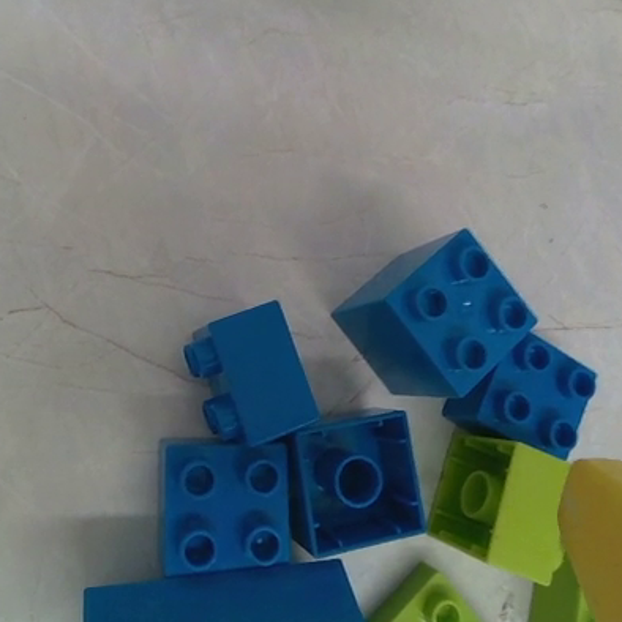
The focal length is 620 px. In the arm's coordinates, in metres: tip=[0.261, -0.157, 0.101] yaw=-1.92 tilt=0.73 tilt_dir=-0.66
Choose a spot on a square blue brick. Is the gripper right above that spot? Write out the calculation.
Square blue brick: at (224, 488)
Going straight down, the gripper lands at: (180, 460)
Gap right in the picture: about 0.011 m
Gap up in the picture: about -0.007 m
Picture right, in the arm's axes = (cos(yaw), sin(yaw)) = (cos(-1.92), sin(-1.92)) = (-0.342, -0.940)
Picture up, in the arm's axes = (-sin(yaw), cos(yaw)) = (0.940, -0.342)
Move = gap right * picture right + gap up * picture up = 0.011 * (-0.342, -0.940) + (-0.007) * (0.940, -0.342) = (-0.010, -0.008) m
Goal = tip + move = (0.261, -0.157) + (-0.010, -0.008) = (0.251, -0.165) m
Distance to move = sqrt((-0.010)^2 + (-0.008)^2) = 0.013 m
Lined up (within 0.02 m)? 0.013 < 0.02, so yes
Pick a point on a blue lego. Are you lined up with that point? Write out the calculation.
Blue lego: at (245, 352)
Going straight down, the gripper lands at: (180, 460)
Gap right in the picture: about 0.014 m
Gap up in the picture: about 0.025 m
Picture right, in the arm's axes = (cos(yaw), sin(yaw)) = (cos(-1.92), sin(-1.92)) = (-0.342, -0.940)
Picture up, in the arm's axes = (-sin(yaw), cos(yaw)) = (0.940, -0.342)
Move = gap right * picture right + gap up * picture up = 0.014 * (-0.342, -0.940) + 0.025 * (0.940, -0.342) = (0.019, -0.022) m
Goal = tip + move = (0.261, -0.157) + (0.019, -0.022) = (0.280, -0.179) m
Distance to move = sqrt(0.019^2 + (-0.022)^2) = 0.029 m
Lined up (within 0.02 m)? 0.029 >= 0.02, so no
